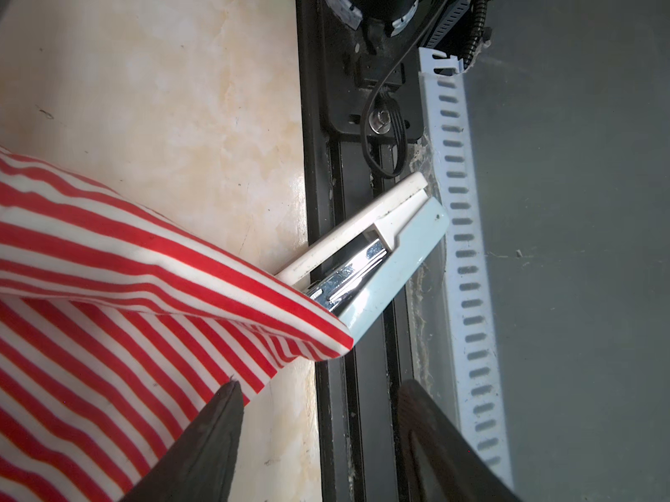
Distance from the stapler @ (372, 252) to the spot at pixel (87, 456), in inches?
Roughly 6.4 in
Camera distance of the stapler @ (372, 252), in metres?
Roughly 0.156 m
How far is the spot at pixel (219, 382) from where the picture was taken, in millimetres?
Roughly 145 mm
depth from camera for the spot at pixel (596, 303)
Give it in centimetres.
Roughly 25.7 cm
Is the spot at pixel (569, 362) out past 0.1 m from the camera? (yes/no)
Yes
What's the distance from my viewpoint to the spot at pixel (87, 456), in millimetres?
Roughly 123 mm
